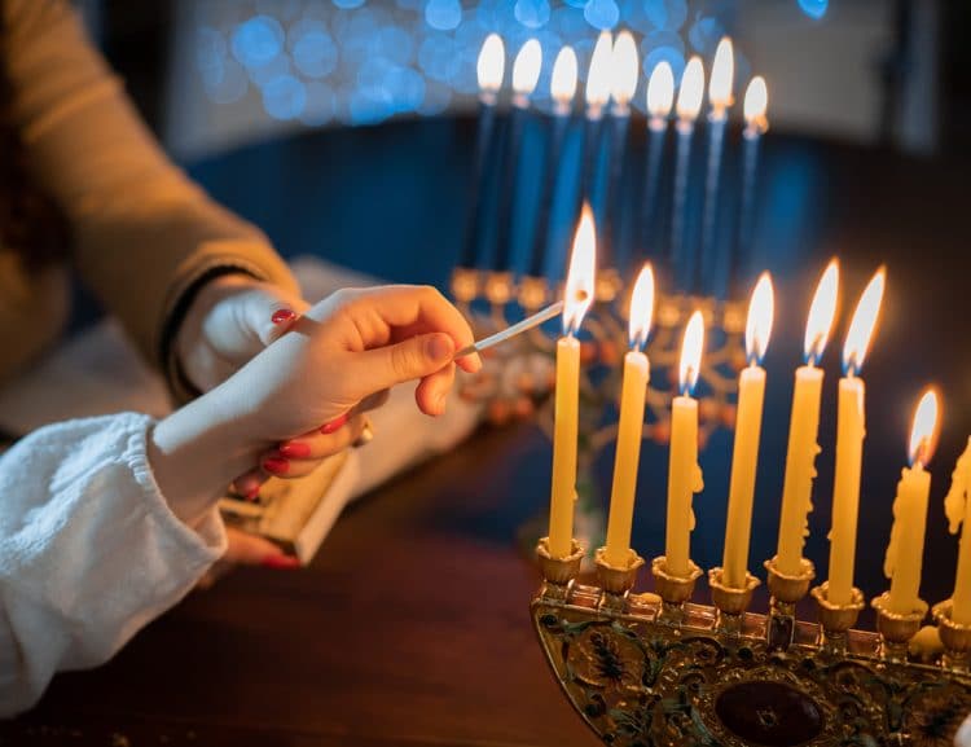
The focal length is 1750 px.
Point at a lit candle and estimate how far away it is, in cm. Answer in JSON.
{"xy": [570, 389], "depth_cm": 59.7}
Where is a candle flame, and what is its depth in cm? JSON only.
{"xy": [580, 273], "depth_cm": 63.0}
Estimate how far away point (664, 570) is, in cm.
60.8
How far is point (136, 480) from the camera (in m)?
0.657
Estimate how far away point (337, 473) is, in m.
0.782
